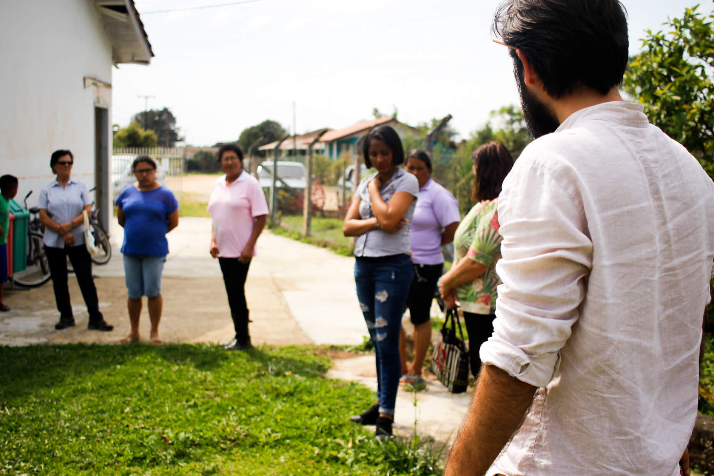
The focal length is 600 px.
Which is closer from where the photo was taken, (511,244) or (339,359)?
(511,244)

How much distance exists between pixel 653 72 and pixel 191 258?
8.39m

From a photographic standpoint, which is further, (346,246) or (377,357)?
(346,246)

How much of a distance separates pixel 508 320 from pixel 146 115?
68.5 metres

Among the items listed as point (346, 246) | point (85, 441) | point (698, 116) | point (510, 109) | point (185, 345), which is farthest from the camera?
point (510, 109)

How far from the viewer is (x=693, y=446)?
3.46 m

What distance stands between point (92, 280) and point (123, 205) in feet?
3.52

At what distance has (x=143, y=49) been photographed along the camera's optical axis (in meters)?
12.3

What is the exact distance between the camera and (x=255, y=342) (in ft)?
20.1

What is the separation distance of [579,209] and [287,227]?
1531 centimetres

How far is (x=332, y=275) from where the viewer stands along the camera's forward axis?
393 inches

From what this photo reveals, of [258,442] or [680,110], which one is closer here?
[258,442]

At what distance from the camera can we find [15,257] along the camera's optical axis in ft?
25.1

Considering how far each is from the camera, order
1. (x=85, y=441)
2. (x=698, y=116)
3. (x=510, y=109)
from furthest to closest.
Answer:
(x=510, y=109) > (x=698, y=116) > (x=85, y=441)

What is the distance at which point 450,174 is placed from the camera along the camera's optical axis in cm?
1242

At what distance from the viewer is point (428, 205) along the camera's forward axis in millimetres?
5176

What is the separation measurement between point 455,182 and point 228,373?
330 inches

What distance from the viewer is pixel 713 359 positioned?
4.88 meters

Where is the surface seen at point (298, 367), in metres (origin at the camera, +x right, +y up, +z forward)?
(-0.51, -1.12, 5.17)

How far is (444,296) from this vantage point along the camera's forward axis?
3835 millimetres

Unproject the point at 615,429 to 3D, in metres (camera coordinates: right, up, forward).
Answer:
(0.53, -0.40, 1.23)

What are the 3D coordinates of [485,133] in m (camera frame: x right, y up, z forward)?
(4.43, 3.60, 20.49)

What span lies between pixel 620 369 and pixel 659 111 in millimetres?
4292
